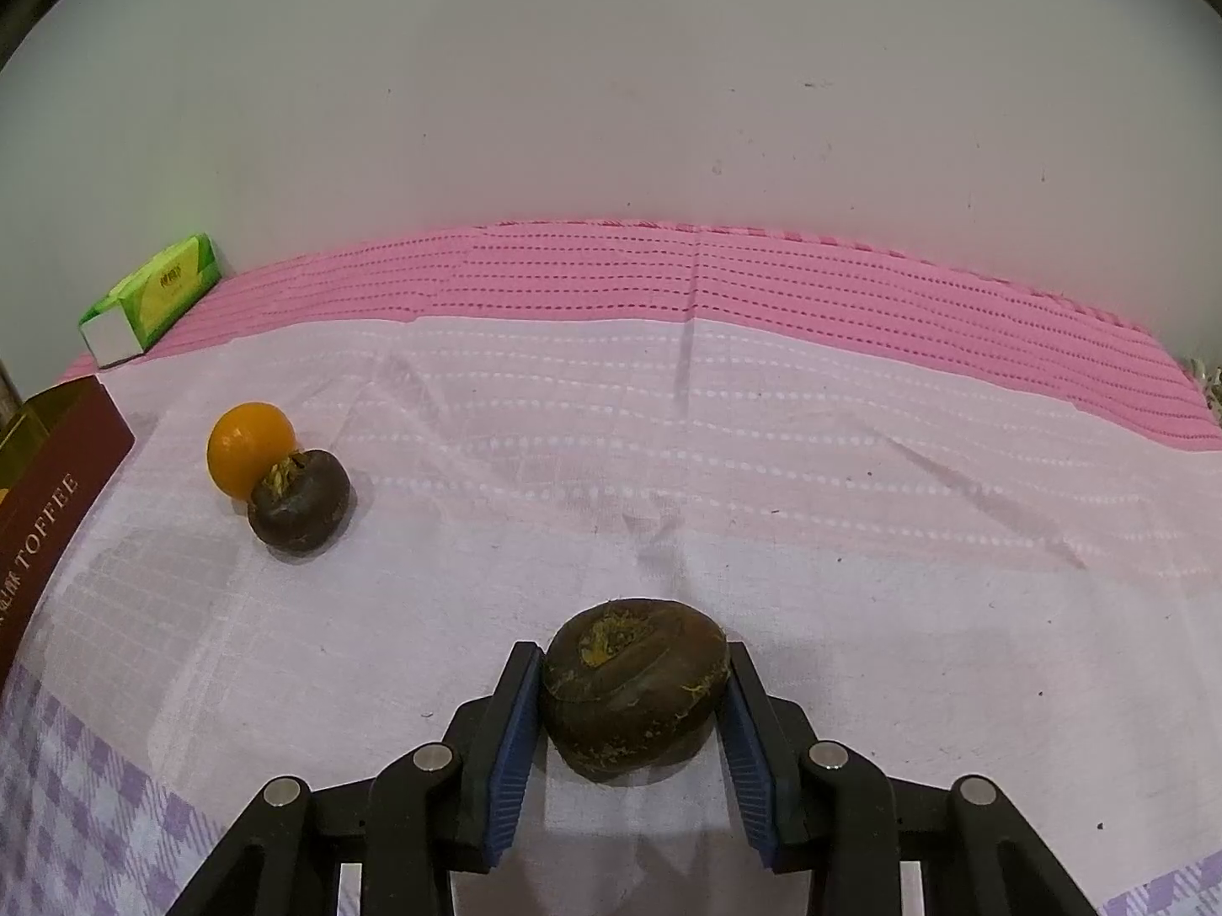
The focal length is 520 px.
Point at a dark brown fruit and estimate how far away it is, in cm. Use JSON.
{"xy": [633, 671], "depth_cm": 9.7}
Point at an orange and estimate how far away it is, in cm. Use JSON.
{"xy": [250, 436], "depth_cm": 14.5}
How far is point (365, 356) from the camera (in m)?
0.222
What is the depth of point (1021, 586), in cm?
13.6
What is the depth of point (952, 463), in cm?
17.0
